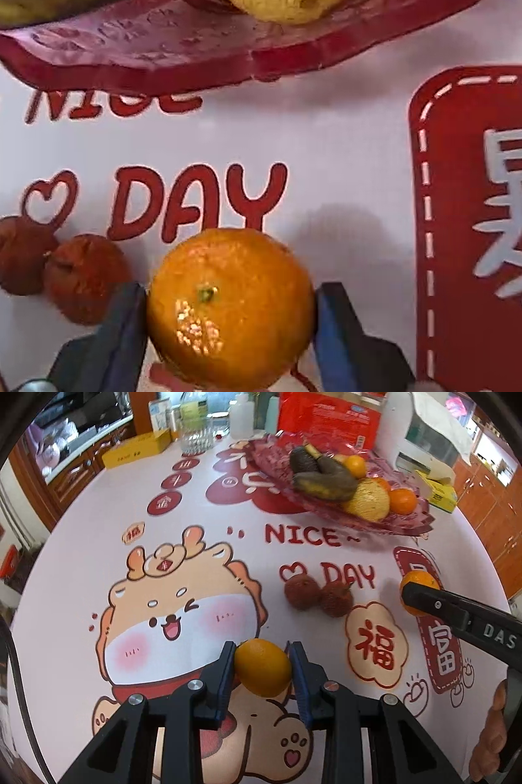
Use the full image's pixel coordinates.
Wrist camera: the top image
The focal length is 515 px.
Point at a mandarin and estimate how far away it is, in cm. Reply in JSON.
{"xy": [232, 308], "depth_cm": 10.4}
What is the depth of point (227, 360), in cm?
10.2
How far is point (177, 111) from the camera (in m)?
0.216
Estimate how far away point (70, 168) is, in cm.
21.8
